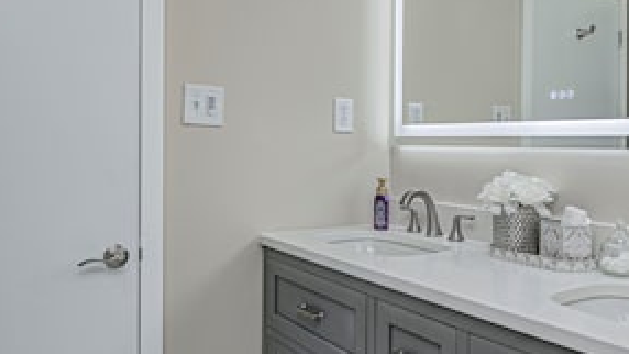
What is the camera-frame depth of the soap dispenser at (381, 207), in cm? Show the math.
Edges: (381, 176), (381, 231)
True size parallel to the image plane ≈ 20.2 cm
Size in the image = 231 - 176 = 55 px
Focal length ≈ 600 px
Depth = focal length * true size / size in the image = 600 * 20.2 / 55 = 220.4 cm
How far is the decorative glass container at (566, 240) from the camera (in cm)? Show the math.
Edges: (540, 240), (593, 240)
True size parallel to the image plane ≈ 14.2 cm
Size in the image = 593 - 540 = 53 px
Depth = focal length * true size / size in the image = 600 * 14.2 / 53 = 160.8 cm
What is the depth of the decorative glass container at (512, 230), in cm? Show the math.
Edges: (492, 230), (540, 230)
True size parallel to the image plane ≈ 14.0 cm
Size in the image = 540 - 492 = 48 px
Depth = focal length * true size / size in the image = 600 * 14.0 / 48 = 175.0 cm
